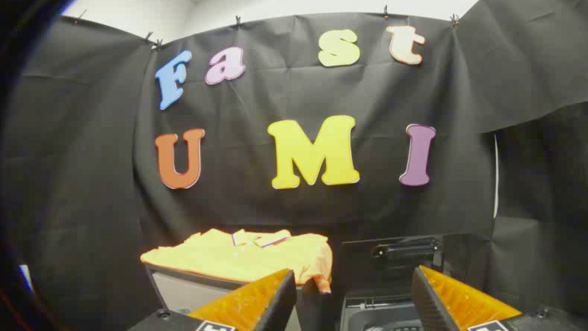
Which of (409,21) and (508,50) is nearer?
(508,50)

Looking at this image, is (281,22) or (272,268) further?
(281,22)

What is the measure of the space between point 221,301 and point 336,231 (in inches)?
36.18

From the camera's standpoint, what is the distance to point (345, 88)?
0.961m

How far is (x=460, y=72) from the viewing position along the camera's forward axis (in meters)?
0.809

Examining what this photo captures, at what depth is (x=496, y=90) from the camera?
0.599 meters

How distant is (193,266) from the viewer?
417 mm

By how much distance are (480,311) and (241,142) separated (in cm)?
105.2

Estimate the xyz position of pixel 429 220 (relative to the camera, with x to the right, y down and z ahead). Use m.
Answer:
(0.562, 0.267, 0.878)

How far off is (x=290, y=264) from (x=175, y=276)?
0.251 metres

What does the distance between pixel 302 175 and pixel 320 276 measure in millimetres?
616

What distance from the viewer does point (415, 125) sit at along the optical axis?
2.896 feet

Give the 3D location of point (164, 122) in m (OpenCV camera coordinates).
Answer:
(-0.726, -0.265, 1.154)

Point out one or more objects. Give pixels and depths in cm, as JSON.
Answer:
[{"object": "grey box", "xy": [187, 290], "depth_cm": 38.4}, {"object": "orange garment", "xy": [243, 256], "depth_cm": 48.2}]

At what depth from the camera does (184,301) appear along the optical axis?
385 millimetres

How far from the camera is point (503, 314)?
0.053 m

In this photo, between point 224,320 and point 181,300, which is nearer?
point 224,320

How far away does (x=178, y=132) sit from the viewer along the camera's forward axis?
1129mm
